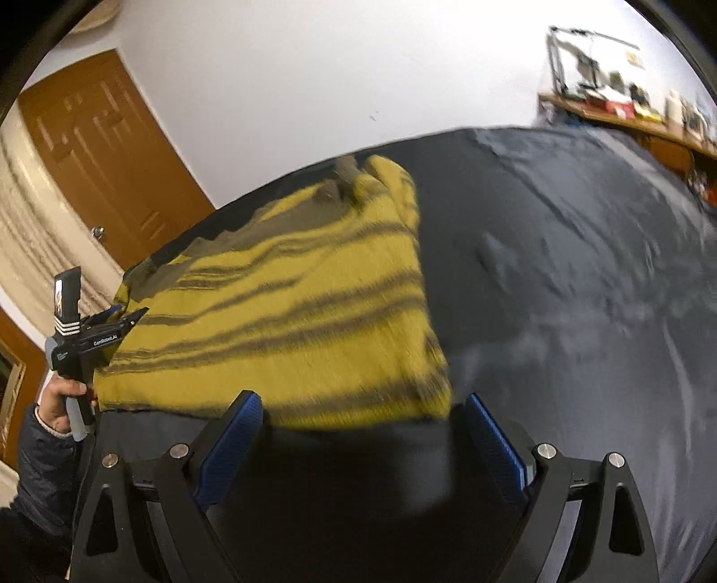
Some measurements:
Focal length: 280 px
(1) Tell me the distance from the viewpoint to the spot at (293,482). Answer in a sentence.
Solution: The camera sees the spot at (293,482) at a depth of 4.8 inches.
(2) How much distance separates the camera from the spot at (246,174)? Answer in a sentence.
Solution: From the look of it, the spot at (246,174) is 57.3 inches from the camera.
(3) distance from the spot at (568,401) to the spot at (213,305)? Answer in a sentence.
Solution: The segment joining the spot at (568,401) and the spot at (213,305) has a length of 10.4 inches.
